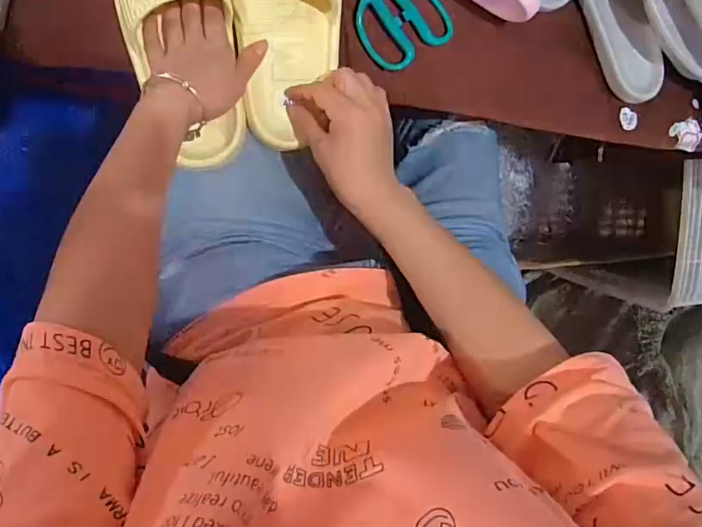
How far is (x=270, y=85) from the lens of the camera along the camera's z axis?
0.441 meters

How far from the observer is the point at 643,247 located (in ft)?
3.601

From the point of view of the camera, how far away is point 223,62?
15.65 inches

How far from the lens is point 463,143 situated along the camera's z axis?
1.869ft

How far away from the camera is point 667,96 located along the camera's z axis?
1.715 ft

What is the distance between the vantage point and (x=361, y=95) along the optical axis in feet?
1.363

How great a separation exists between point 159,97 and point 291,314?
191 millimetres

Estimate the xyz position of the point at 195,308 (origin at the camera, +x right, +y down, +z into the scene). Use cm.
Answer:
(-12.6, 3.9, 42.2)

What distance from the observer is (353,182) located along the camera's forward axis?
1.349 ft

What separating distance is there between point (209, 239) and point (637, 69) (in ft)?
1.572

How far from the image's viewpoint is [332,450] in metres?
0.284

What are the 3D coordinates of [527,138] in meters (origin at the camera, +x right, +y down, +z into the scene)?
(0.347, -0.231, 0.970)

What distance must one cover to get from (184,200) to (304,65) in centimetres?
16.0

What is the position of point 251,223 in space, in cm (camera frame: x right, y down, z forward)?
(-8.8, -3.5, 46.1)

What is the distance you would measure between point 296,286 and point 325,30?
0.223 meters

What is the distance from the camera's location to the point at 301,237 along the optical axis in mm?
484
